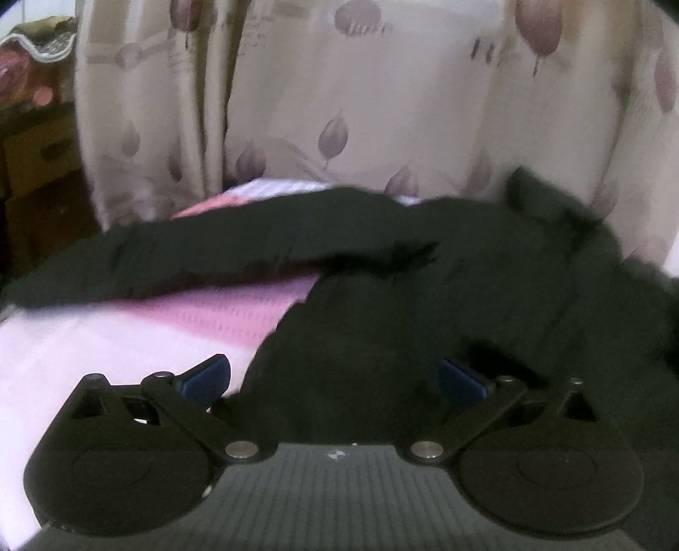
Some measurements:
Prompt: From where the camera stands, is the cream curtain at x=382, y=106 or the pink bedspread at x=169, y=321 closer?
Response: the pink bedspread

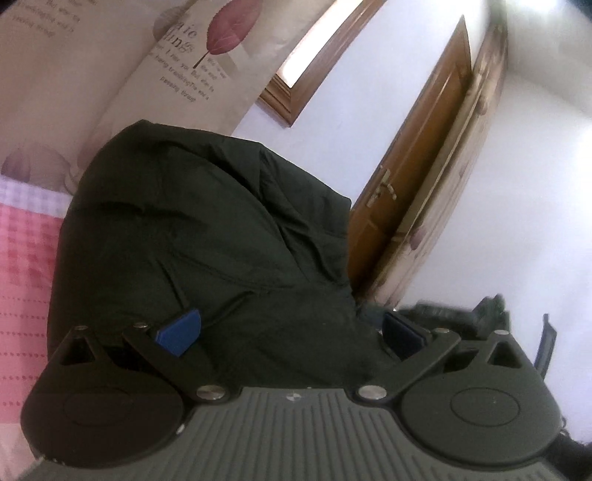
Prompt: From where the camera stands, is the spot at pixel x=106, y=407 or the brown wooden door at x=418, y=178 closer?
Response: the spot at pixel x=106, y=407

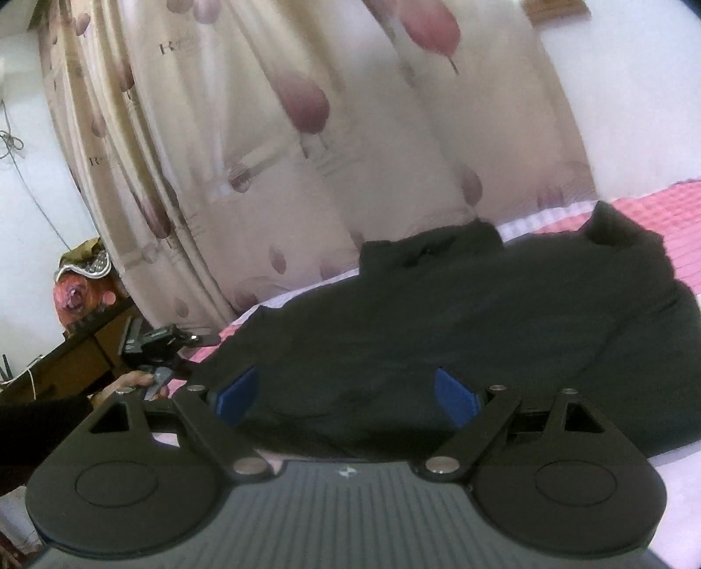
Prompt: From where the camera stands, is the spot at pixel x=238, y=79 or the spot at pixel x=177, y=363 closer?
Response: the spot at pixel x=177, y=363

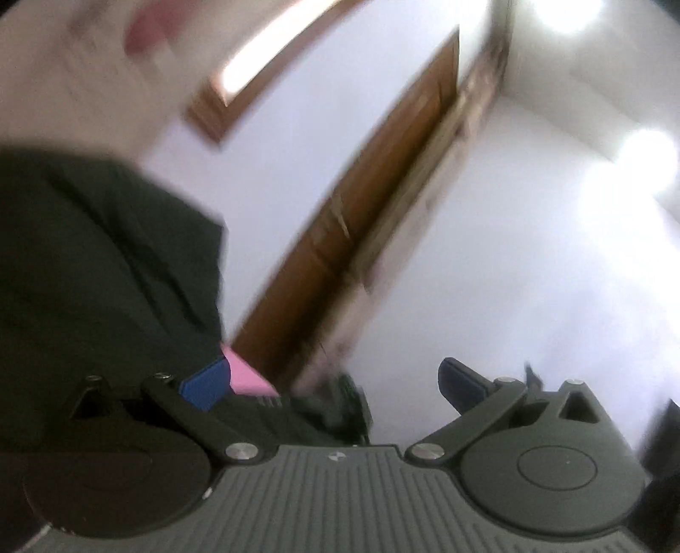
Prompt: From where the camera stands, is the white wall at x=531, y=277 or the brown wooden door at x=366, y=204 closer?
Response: the brown wooden door

